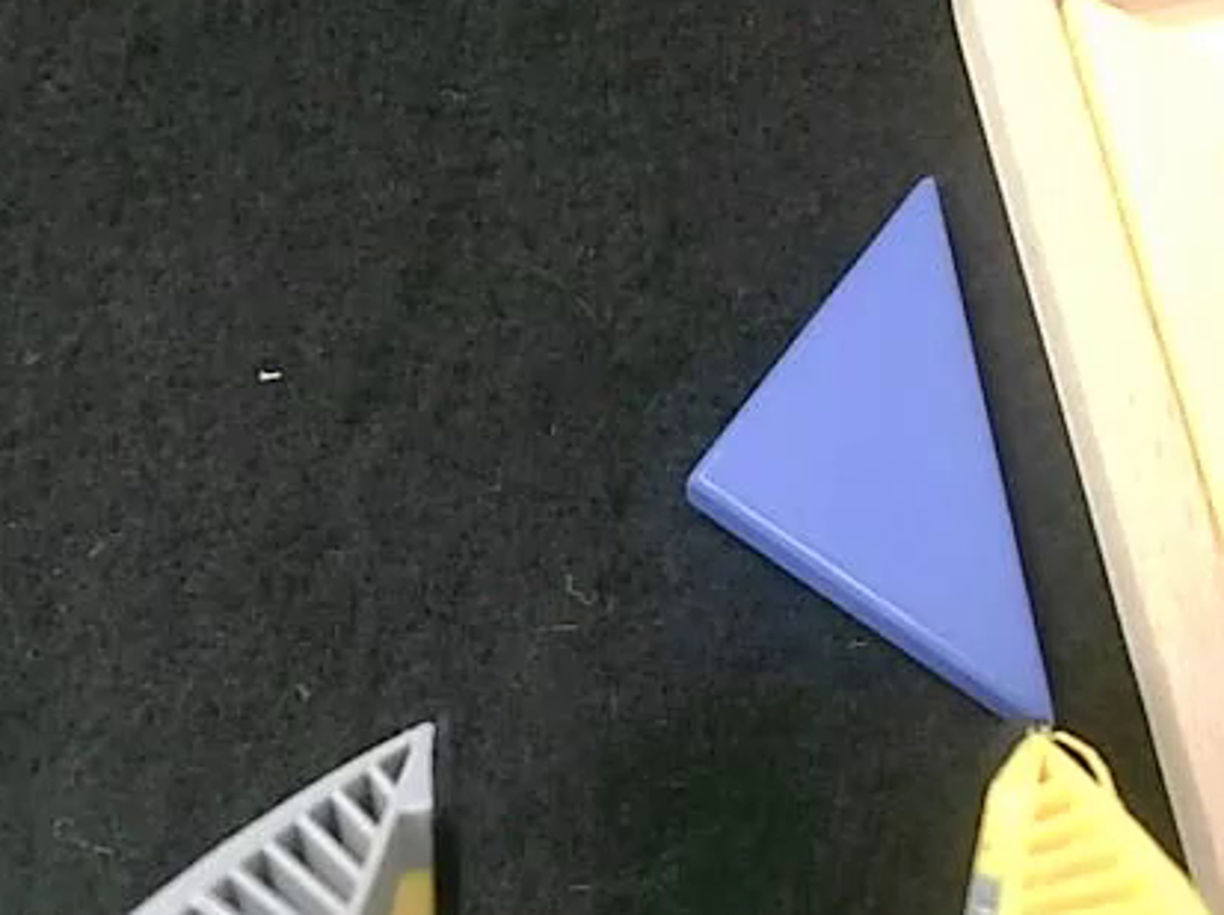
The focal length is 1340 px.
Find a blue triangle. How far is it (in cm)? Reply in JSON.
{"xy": [855, 472], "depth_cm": 15.1}
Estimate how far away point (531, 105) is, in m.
0.18
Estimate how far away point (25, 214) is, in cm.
18.3
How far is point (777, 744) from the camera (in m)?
0.15
